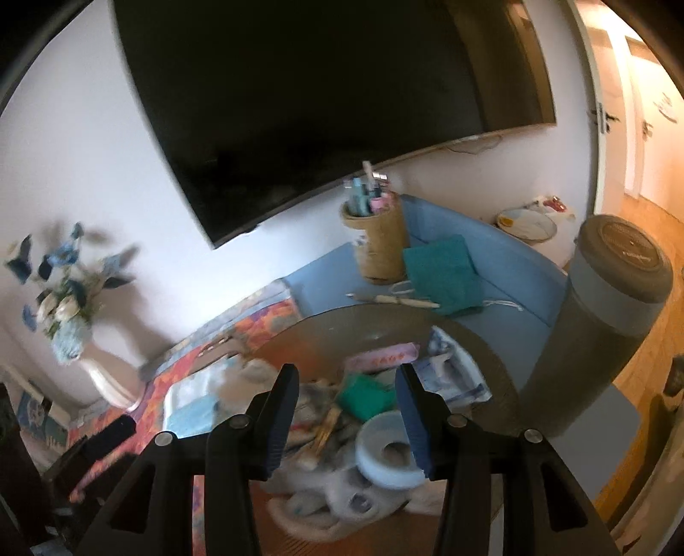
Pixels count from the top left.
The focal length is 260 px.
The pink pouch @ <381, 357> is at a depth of 0.25 m.
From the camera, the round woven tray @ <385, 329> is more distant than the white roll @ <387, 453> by 0.12 m.
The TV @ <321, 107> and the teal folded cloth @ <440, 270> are 0.29 m apart.
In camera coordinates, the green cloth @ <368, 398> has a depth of 0.22 m.
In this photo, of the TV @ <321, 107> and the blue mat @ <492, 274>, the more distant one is the blue mat.
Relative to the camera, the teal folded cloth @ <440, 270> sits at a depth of 0.36 m.
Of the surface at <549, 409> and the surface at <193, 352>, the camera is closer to the surface at <549, 409>.
